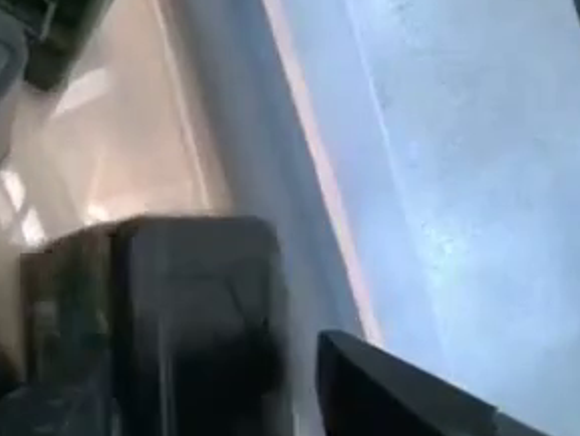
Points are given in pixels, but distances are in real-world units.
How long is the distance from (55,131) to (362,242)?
9.5cm

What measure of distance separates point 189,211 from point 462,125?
9.5cm

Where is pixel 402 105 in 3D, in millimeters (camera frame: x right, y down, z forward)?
(33, -34, 212)

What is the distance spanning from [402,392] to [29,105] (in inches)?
4.83

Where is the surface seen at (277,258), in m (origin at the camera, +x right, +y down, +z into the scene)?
(-0.002, 0.006, 0.103)

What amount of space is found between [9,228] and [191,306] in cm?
8.6

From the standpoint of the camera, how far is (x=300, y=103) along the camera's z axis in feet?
0.646

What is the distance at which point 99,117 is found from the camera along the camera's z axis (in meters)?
0.170

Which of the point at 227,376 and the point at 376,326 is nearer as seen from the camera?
the point at 227,376

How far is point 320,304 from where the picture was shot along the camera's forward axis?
19.2 centimetres

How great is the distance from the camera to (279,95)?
194 mm

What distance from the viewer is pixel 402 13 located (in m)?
0.216

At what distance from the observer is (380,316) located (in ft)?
0.657

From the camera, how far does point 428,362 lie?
0.206m

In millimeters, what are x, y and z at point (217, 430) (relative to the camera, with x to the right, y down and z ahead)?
(-10, 30, 91)

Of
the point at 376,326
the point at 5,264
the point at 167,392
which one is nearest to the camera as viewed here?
the point at 167,392

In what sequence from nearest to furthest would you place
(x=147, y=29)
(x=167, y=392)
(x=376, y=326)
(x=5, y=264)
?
(x=167, y=392)
(x=5, y=264)
(x=147, y=29)
(x=376, y=326)

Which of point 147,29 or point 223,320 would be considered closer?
point 223,320

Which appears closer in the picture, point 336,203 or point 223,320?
point 223,320

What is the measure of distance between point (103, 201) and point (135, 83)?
3.4 centimetres

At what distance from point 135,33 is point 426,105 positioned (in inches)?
3.67

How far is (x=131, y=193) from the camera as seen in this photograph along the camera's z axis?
17.2 cm

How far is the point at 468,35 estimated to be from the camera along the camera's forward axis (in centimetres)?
22.7
